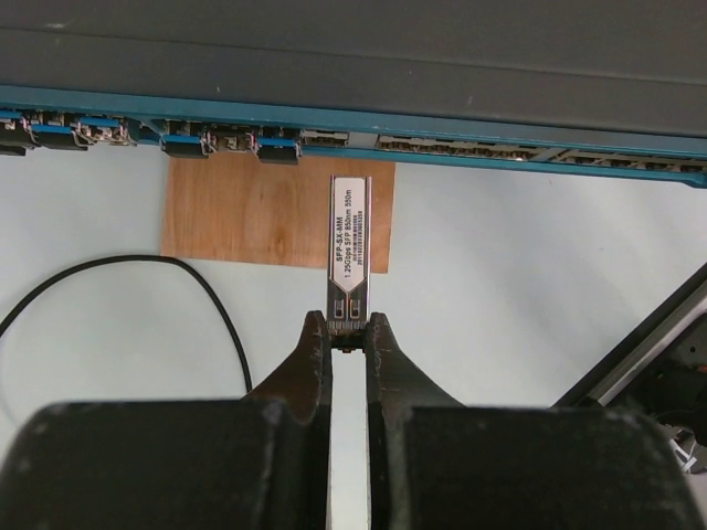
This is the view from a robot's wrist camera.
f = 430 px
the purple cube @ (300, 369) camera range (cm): Not found
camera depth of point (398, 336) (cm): 44
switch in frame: True
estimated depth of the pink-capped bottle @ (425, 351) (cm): Not in the image
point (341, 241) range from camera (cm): 14
